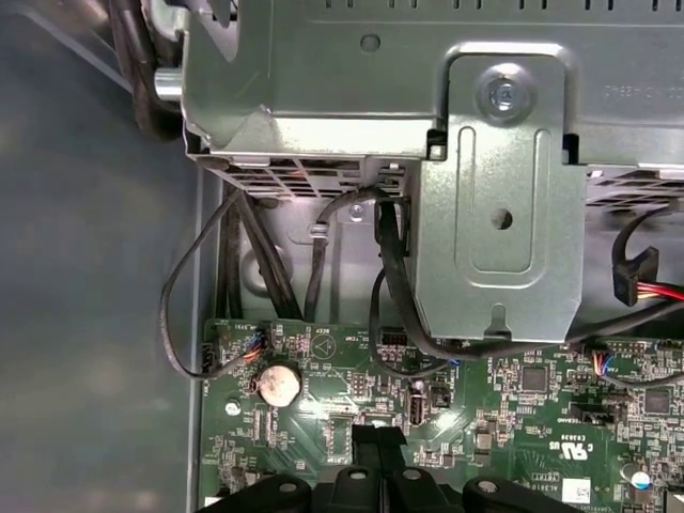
What's the camera's distance to the grey drive cage at 492,214?
[A] 6 cm
[B] 12 cm
Answer:
B
Estimate how far the grey drive cage at 492,214 lies from the spot at 681,171 in the physical scene.
[A] 12 cm
[B] 3 cm
[C] 2 cm
[D] 6 cm
Answer:
D
From where this photo was taken, how far away is the spot at 681,171?
[A] 4 cm
[B] 13 cm
[C] 9 cm
[D] 6 cm
Answer:
B
For my depth test, please say which of the spot at 308,22 and the spot at 491,486 is the farther object.
[A] the spot at 491,486
[B] the spot at 308,22
Answer:
B
Could you estimate how far the spot at 139,125 is from the camera?
[A] 14 cm
[B] 8 cm
[C] 24 cm
Answer:
A
the depth at the spot at 58,413?
[A] 7 cm
[B] 11 cm
Answer:
B
